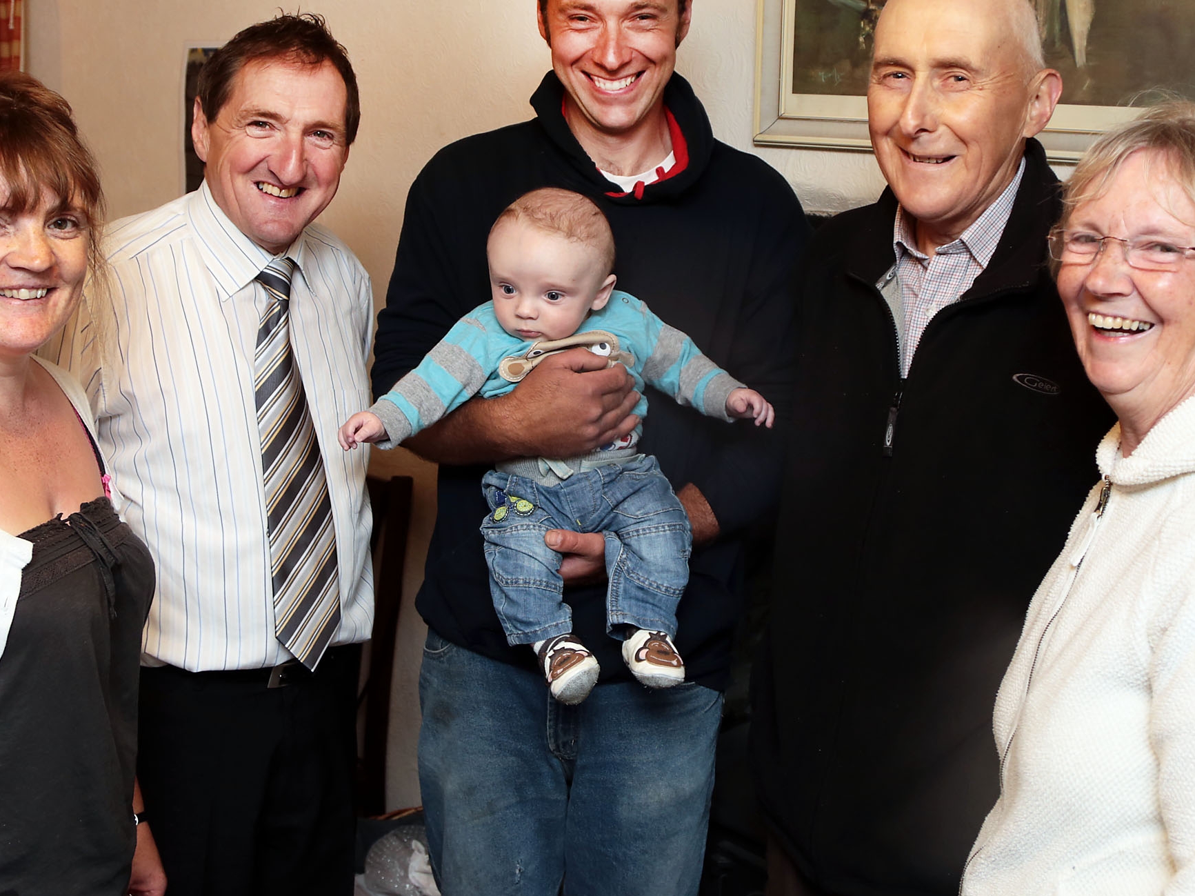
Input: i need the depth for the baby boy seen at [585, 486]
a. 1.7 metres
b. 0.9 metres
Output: a
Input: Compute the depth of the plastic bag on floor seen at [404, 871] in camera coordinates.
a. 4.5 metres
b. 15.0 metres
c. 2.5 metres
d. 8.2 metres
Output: c
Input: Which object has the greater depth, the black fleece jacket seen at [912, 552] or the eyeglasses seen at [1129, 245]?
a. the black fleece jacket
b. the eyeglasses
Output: a
